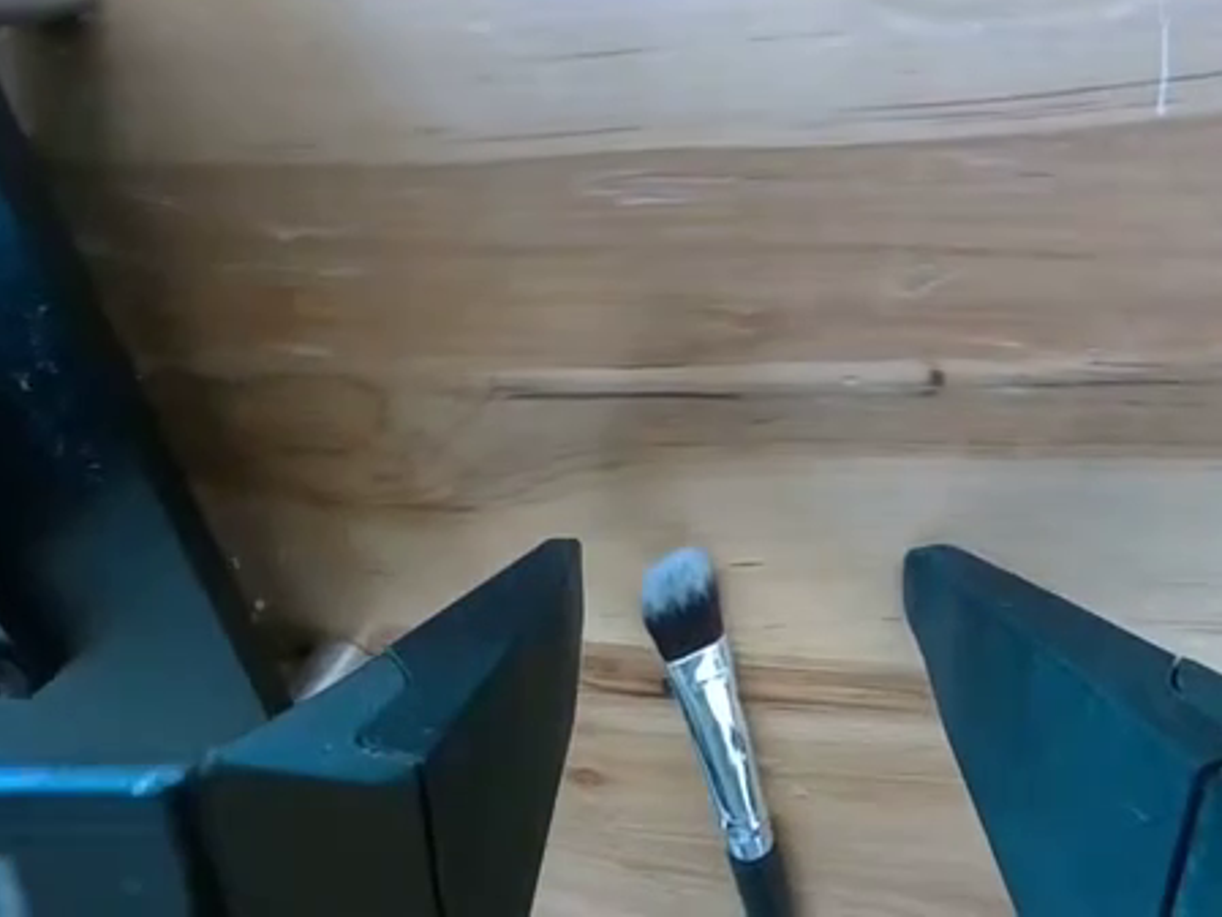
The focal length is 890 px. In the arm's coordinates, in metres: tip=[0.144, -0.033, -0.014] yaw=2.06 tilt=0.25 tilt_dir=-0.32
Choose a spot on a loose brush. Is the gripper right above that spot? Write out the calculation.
Loose brush: pixel (714, 727)
Spot straight below the gripper: (774, 590)
Offset right in the picture ≈ -0.006 m
Offset up in the picture ≈ -0.020 m
Picture right, in the arm's axes = (cos(yaw), sin(yaw)) = (cos(2.06), sin(2.06)) = (-0.470, 0.883)
Picture up, in the arm's axes = (-sin(yaw), cos(yaw)) = (-0.883, -0.470)
Move = offset right × picture right + offset up × picture up = -0.006 × (-0.470, 0.883) + (-0.020) × (-0.883, -0.470) = (0.020, 0.004) m
Target = tip + move = (0.144, -0.033) + (0.020, 0.004) = (0.164, -0.029) m
Distance to move = √(0.020² + 0.004²) = 0.02040 m
Lined up (within 0.02 m)? 0.02040 ≥ 0.02, so no
